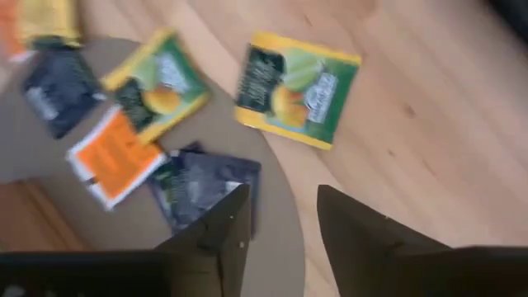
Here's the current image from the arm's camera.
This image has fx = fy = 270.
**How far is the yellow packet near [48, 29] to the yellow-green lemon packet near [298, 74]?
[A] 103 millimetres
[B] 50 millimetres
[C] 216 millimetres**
C

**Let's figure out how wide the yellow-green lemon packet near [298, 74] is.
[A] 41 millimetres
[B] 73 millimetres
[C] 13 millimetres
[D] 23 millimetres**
B

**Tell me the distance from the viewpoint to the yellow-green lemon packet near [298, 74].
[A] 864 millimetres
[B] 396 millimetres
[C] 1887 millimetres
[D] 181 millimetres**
D

